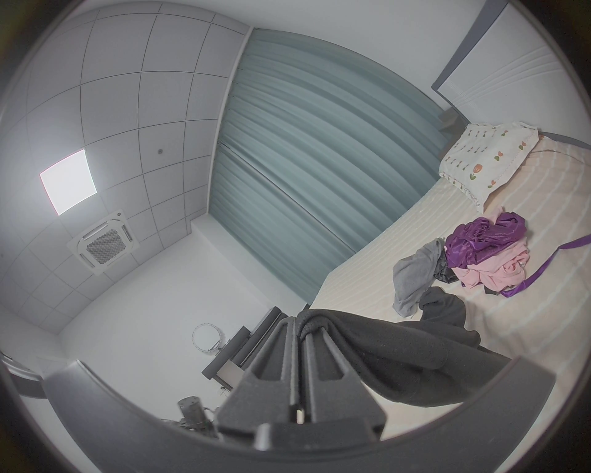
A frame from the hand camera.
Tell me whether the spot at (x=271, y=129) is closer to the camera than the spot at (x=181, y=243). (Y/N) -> Y
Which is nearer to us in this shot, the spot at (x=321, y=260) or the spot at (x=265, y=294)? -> From the camera's viewpoint, the closer of the spot at (x=321, y=260) and the spot at (x=265, y=294) is the spot at (x=321, y=260).
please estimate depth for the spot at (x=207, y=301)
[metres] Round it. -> The spot at (x=207, y=301) appears at a camera distance of 2.6 metres.
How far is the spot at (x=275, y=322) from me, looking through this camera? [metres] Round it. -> The depth at the spot at (x=275, y=322) is 2.5 metres.
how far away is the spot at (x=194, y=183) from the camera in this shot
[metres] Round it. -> Measured from the camera, the spot at (x=194, y=183) is 2.4 metres away.
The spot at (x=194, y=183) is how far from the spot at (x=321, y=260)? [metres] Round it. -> From the spot at (x=321, y=260) to the spot at (x=194, y=183) it is 2.4 metres.
